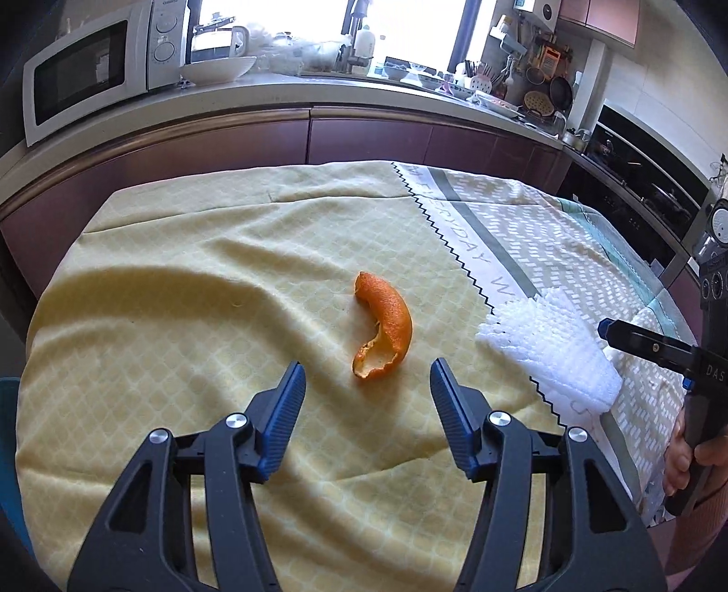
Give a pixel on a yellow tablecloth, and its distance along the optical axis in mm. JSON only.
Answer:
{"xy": [181, 283], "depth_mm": 147}

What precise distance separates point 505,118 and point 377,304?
3.414 feet

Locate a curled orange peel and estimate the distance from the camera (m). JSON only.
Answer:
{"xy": [385, 328], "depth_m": 0.143}

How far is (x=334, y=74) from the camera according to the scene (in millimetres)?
780

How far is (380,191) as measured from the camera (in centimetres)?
28.7

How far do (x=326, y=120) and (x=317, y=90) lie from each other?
0.07m

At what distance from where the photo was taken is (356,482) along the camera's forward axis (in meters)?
0.11

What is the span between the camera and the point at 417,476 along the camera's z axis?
112 millimetres

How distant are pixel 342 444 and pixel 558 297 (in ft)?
0.76

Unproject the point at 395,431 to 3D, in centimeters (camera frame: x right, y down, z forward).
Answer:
(1.4, 6.7, 12.5)

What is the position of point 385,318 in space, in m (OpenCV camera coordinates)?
(0.010, 0.013, 0.147)

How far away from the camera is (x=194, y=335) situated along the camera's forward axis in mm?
137

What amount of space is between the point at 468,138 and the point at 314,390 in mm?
853

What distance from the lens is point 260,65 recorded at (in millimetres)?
605

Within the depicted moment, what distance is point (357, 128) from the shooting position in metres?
0.52

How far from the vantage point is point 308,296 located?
174mm

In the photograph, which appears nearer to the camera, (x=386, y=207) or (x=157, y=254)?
(x=157, y=254)

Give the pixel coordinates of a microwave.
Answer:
(86, 68)

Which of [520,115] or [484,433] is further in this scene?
[520,115]

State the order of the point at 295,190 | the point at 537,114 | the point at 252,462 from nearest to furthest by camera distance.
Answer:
1. the point at 252,462
2. the point at 295,190
3. the point at 537,114
